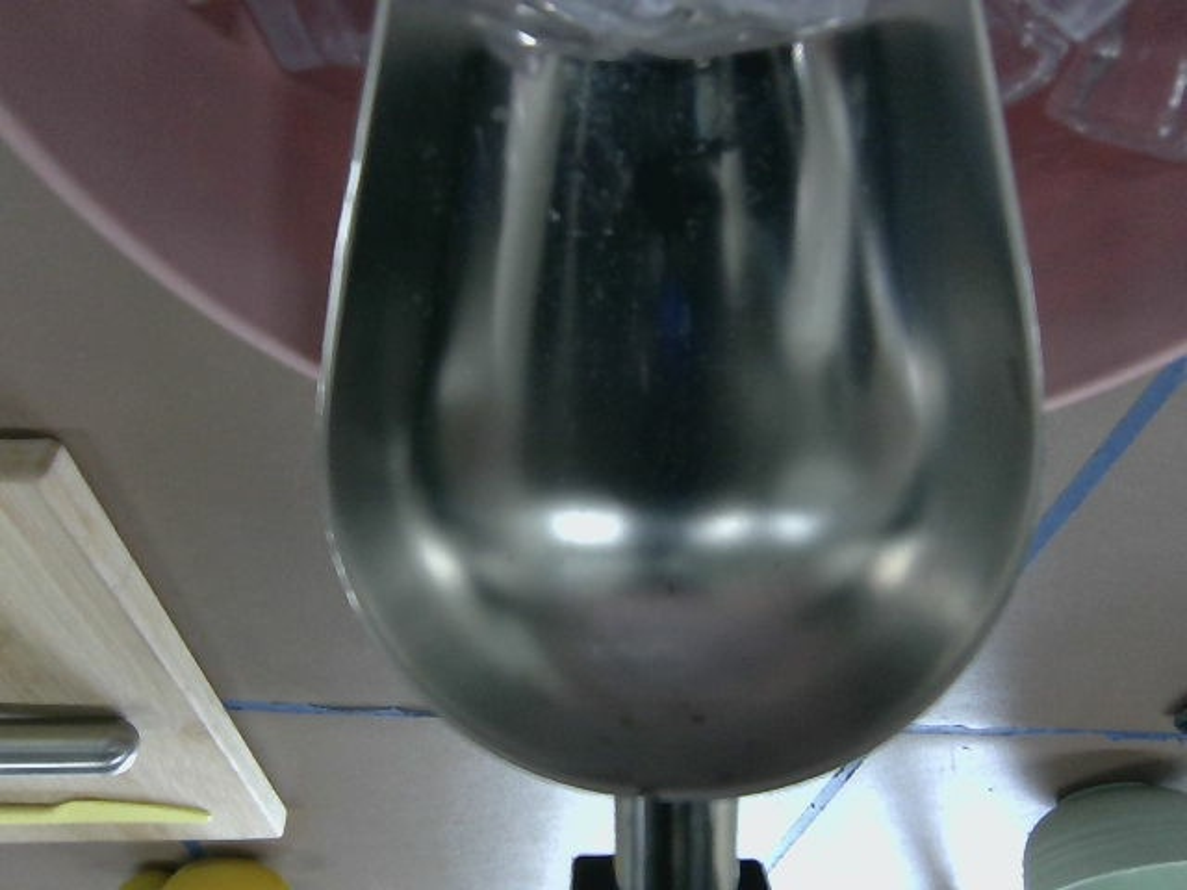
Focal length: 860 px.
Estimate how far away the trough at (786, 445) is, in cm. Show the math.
Real span ≈ 9.8 cm
Edge pixels: (325, 445), (1039, 445)
Span in pixels = 1039 - 325 = 714 px
Distance = focal length · real span / span in pixels = 860 · 9.8 / 714 = 11.8 cm
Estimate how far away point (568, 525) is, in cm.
11.8
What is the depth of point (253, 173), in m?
0.130
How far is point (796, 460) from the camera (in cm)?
11.9
